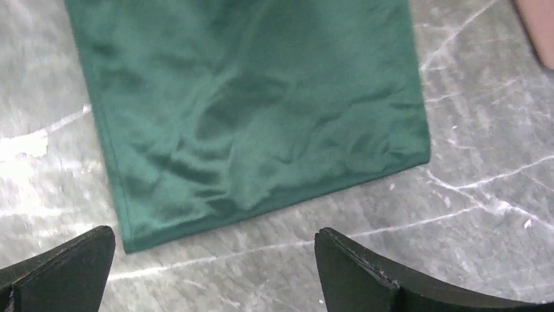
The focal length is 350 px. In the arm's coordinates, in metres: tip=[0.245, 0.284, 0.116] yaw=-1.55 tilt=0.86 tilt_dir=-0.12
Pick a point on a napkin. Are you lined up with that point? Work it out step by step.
Napkin: pixel (250, 114)
Going straight down, the gripper lands at: (199, 216)
Gap right in the picture ≈ 0.040 m
Gap up in the picture ≈ 0.073 m
Picture right, in the arm's axes = (cos(yaw), sin(yaw)) = (cos(-1.55), sin(-1.55)) = (0.021, -1.000)
Picture up, in the arm's axes = (-sin(yaw), cos(yaw)) = (1.000, 0.021)
Move = gap right × picture right + gap up × picture up = 0.040 × (0.021, -1.000) + 0.073 × (1.000, 0.021) = (0.074, -0.038) m
Target = tip + move = (0.245, 0.284) + (0.074, -0.038) = (0.319, 0.246) m
Distance to move = √(0.074² + (-0.038)²) = 0.083 m
Lined up (within 0.02 m)? 0.083 ≥ 0.02, so no
